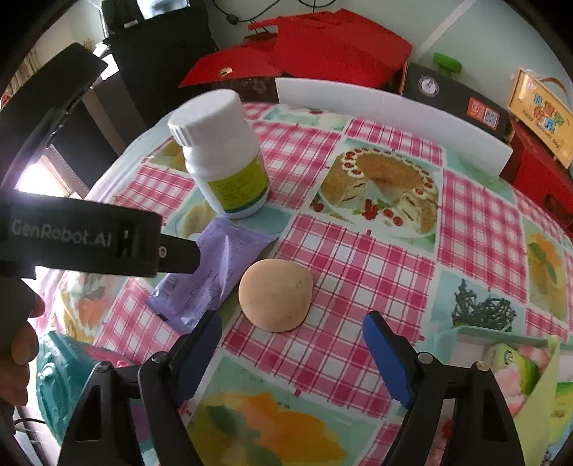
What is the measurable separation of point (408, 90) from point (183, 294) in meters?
0.36

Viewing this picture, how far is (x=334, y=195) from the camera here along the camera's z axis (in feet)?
0.63

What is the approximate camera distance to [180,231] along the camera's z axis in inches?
7.59

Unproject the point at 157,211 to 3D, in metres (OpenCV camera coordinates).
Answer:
(-0.148, -0.045, 0.209)

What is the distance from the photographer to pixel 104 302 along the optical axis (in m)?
0.16

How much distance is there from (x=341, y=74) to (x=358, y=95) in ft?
0.14

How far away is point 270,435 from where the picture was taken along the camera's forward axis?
107 millimetres

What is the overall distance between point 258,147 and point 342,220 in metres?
0.09

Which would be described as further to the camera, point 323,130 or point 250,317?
point 323,130

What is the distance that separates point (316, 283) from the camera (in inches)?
6.15

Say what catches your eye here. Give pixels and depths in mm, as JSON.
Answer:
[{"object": "tray", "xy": [462, 335], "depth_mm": 117}, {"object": "white board", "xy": [390, 108], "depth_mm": 248}, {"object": "tan bun-shaped soft ball", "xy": [275, 295], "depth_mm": 137}]

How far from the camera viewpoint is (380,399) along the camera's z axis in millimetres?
111

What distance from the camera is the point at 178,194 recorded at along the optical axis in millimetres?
216

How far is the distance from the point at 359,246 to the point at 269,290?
0.253 ft

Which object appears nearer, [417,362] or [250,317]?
[417,362]

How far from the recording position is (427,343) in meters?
0.12

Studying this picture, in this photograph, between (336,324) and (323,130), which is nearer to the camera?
(336,324)

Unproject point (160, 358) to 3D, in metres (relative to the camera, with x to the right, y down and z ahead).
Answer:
(-0.048, 0.039, 0.065)
